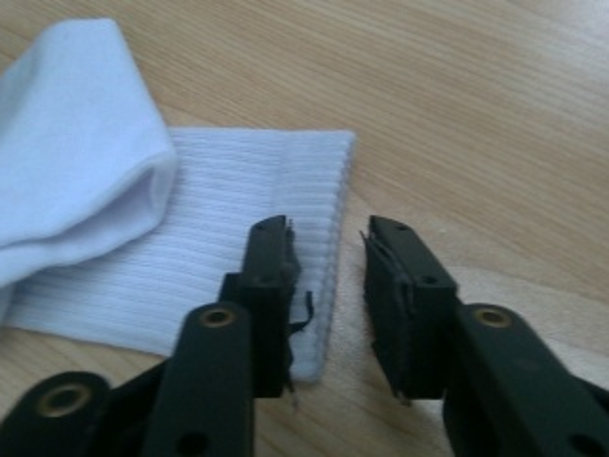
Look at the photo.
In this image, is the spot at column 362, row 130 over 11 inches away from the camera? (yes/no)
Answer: No
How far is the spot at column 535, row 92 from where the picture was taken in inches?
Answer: Its depth is about 5.3 inches.
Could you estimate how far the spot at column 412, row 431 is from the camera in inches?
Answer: About 4.0 inches.
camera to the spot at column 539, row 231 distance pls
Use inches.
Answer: I'd say 4.6 inches.
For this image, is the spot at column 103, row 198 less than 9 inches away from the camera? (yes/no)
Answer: Yes
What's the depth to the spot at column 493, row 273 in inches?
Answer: Roughly 4.5 inches from the viewpoint.
